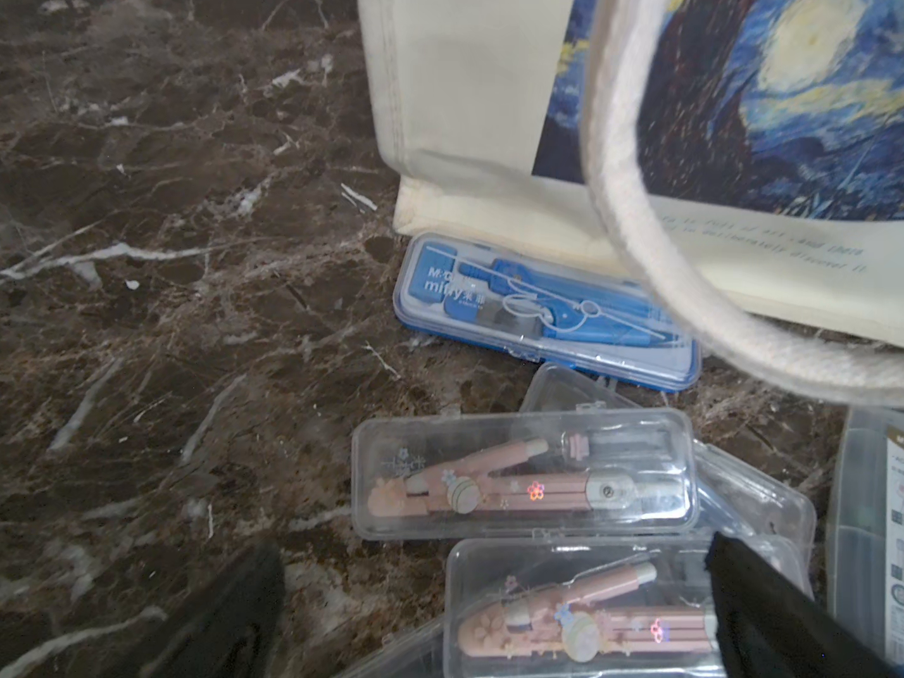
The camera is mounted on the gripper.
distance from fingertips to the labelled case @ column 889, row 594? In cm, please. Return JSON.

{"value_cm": 19}

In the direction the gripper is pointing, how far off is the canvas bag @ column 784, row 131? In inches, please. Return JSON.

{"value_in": 4}

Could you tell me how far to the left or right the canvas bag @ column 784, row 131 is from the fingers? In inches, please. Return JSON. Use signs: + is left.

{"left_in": -4}

